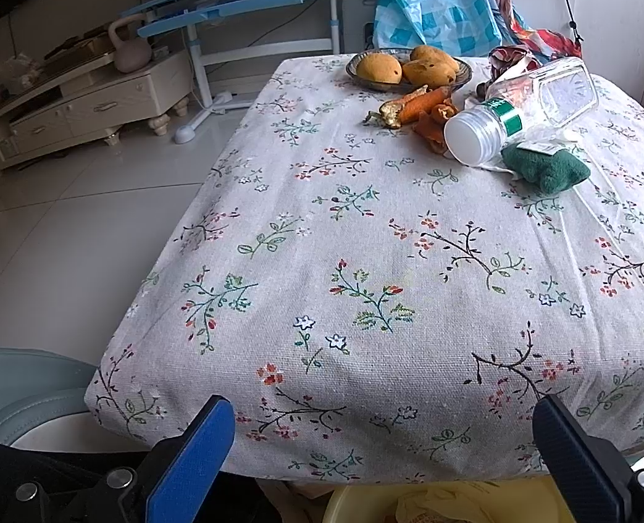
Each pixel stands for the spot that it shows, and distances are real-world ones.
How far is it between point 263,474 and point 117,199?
127.8 cm

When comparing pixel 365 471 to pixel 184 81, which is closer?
pixel 365 471

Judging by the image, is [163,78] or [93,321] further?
[163,78]

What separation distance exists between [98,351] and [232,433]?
84.7cm

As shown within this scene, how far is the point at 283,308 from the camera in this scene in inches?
7.38

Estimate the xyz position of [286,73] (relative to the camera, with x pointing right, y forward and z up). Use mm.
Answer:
(-54, 459, 247)

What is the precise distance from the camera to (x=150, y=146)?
1.47 meters

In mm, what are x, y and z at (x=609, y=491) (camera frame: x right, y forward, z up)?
(55, 49, -45)

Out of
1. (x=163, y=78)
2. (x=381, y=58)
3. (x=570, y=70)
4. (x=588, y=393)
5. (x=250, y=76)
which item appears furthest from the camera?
(x=250, y=76)

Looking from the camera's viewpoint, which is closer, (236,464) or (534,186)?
(236,464)

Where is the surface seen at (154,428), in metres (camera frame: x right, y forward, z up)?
(-0.094, 0.179, -0.087)

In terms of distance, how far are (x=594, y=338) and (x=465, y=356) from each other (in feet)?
0.23

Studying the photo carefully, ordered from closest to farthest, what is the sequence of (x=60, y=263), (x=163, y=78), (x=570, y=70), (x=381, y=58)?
(x=570, y=70), (x=381, y=58), (x=60, y=263), (x=163, y=78)

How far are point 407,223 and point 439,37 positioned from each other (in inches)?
44.09

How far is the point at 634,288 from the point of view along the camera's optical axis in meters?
0.17

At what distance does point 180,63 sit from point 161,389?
1.66 m

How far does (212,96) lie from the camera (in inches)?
65.76

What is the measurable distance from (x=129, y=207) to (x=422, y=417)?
124.6cm

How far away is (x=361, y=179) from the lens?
0.881 feet

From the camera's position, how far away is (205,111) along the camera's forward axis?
1.54 metres

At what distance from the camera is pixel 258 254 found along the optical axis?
8.70 inches

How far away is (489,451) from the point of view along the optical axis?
175mm

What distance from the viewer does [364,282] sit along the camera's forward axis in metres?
0.20
